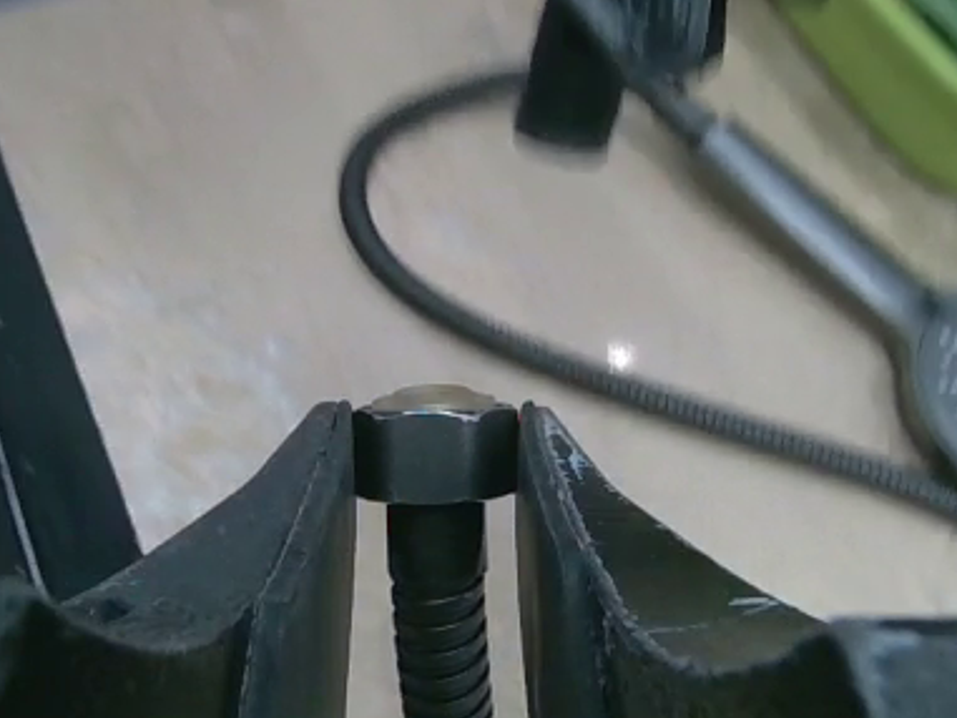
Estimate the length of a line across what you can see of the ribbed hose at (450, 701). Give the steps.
Real size ≈ 1.3 cm
Edge pixels: (404, 706), (491, 697)
Size in the image = √((491 − 404)² + (706 − 697)²) = 87 px
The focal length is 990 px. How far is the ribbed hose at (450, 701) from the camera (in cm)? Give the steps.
Depth = focal length × real size ÷ size in the image = 990 × 1.3 ÷ 87 = 14.8 cm
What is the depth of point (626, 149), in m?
0.500
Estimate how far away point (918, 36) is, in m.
0.440
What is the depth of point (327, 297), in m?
0.443
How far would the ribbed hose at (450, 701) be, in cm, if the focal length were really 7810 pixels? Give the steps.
Depth = focal length × real size ÷ size in the image = 7810 × 1.3 ÷ 87 = 116.7 cm
